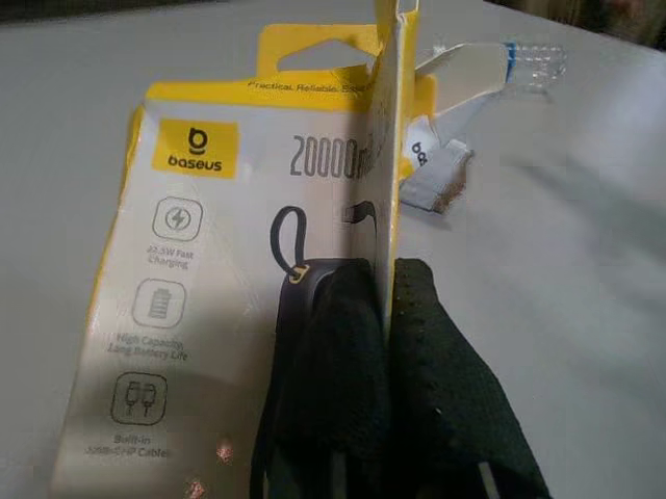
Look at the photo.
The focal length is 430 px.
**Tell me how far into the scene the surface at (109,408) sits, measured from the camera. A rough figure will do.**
10 centimeters.

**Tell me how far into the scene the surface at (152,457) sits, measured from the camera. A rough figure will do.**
10 centimeters.

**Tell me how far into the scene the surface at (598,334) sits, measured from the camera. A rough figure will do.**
24 centimeters.

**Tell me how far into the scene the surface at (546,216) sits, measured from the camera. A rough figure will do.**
32 centimeters.

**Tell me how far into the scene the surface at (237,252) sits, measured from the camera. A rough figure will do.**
12 centimeters.

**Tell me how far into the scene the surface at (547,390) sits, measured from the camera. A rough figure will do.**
21 centimeters.

